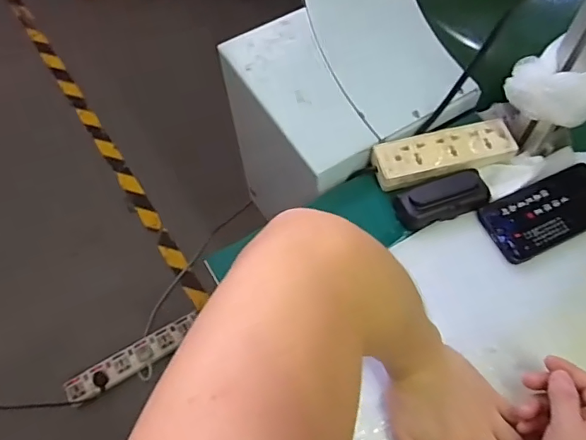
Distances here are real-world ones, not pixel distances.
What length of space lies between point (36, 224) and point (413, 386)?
4.678 feet

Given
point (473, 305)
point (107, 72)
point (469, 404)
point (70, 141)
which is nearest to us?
point (469, 404)

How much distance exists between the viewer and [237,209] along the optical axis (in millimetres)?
1671

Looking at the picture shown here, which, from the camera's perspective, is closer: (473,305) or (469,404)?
(469,404)

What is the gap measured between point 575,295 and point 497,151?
18.7cm

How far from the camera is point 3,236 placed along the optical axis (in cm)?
155.1

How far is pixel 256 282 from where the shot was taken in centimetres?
23.0

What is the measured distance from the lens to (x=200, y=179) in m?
1.691

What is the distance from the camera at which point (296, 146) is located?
0.610 metres

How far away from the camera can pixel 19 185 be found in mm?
1553

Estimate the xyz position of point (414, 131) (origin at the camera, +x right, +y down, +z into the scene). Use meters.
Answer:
(0.152, -0.111, 0.624)

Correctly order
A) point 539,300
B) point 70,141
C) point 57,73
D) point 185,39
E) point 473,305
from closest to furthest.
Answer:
point 539,300 → point 473,305 → point 70,141 → point 57,73 → point 185,39

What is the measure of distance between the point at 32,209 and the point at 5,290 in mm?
258

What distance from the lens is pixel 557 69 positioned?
51.4 cm

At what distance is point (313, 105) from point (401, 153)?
0.128 meters

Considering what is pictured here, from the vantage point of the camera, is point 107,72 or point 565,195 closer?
point 565,195

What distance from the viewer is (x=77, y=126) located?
1.649 metres

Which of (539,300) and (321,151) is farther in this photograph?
(321,151)

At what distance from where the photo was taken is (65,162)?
5.272 ft

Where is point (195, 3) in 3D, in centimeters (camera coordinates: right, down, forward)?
(-40.0, -89.4, 211.7)

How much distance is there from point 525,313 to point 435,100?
0.270 meters

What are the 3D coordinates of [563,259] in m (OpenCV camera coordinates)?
(0.291, 0.042, 0.529)

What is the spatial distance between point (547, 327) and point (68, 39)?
8.074 feet
